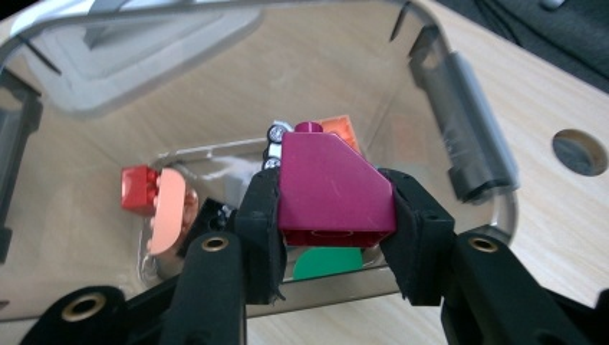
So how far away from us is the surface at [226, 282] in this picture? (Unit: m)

0.058 metres

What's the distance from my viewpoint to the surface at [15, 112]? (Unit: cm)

16.3 centimetres

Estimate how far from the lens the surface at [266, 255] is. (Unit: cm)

7.3 centimetres

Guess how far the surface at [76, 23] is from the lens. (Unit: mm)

166 millimetres

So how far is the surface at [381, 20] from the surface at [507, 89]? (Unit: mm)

206 millimetres

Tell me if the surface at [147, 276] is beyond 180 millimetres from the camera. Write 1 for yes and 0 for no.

1

